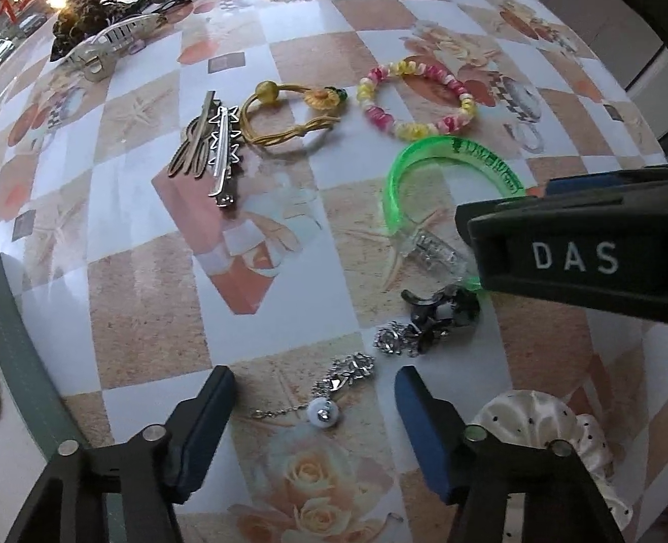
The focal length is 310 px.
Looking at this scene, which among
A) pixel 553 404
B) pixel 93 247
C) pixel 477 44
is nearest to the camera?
pixel 553 404

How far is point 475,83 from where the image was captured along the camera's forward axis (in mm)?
173

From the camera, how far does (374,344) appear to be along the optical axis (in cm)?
12.6

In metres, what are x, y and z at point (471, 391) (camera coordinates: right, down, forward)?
(0.062, 0.052, 0.122)

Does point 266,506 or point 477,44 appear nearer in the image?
point 266,506

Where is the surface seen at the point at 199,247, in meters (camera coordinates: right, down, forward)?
(-0.061, -0.011, 0.134)

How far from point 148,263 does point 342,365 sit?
0.102m

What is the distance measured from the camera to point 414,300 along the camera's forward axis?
0.128 m

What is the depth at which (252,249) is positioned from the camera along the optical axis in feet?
0.442

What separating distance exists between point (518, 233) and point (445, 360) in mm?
77

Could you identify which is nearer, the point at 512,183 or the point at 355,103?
the point at 512,183

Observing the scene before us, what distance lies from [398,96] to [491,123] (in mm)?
61

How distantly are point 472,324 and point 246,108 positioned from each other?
6.24 inches

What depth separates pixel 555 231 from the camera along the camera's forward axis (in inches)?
2.11

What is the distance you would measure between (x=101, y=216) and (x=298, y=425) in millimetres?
149

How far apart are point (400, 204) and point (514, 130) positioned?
0.350ft

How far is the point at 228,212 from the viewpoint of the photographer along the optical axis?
5.47 inches

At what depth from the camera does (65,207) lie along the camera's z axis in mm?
137

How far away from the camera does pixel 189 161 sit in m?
0.145

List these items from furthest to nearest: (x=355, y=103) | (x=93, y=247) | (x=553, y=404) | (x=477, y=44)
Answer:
(x=477, y=44), (x=355, y=103), (x=93, y=247), (x=553, y=404)

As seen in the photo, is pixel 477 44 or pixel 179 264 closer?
pixel 179 264

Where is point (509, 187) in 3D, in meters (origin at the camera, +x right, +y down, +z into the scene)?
(0.091, -0.045, 0.141)

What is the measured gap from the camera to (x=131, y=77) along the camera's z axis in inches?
6.58
